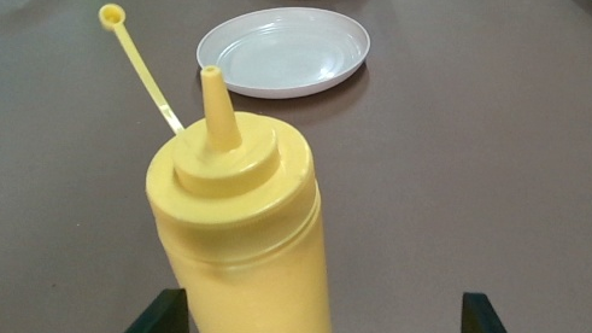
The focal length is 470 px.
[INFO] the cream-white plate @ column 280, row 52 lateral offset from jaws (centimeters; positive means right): -8
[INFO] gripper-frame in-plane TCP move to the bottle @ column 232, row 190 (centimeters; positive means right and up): [-3, 4]
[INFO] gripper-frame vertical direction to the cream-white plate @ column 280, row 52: up
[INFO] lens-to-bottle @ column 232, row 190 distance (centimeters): 16
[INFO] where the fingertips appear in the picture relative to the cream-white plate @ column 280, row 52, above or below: below
